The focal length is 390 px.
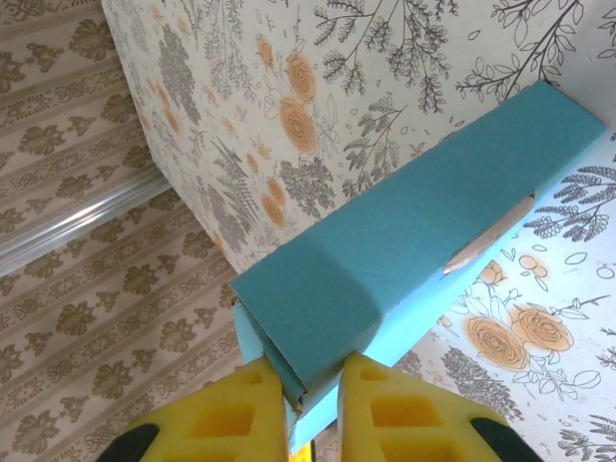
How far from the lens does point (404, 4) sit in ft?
0.53

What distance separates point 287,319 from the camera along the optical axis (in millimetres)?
84

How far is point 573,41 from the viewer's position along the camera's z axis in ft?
0.40

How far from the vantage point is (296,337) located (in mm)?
82

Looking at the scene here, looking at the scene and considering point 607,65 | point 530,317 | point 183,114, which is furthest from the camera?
point 183,114

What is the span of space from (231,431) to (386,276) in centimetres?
4.6

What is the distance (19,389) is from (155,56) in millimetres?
631

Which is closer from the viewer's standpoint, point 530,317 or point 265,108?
point 530,317

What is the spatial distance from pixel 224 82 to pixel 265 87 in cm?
7.1

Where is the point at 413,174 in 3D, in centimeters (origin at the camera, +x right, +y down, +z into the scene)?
(2.9, -1.5, 10.6)

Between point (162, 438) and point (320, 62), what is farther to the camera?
point (320, 62)

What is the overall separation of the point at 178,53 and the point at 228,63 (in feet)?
0.35

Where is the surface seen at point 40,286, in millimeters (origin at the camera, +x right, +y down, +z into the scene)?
(-527, 110, 762)

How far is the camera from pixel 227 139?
41.0 cm

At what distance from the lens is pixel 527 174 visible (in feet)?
0.36

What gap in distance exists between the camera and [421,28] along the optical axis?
0.530 feet

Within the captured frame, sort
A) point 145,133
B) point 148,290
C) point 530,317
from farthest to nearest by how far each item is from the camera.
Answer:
point 148,290
point 145,133
point 530,317

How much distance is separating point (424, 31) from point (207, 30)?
21.7 centimetres

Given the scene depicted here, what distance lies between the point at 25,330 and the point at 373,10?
2.741 feet

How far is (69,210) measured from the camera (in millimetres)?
798

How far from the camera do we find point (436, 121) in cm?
18.1

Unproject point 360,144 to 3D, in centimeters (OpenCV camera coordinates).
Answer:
(3.2, -5.3, 23.6)

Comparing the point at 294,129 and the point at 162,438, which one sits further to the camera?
the point at 294,129
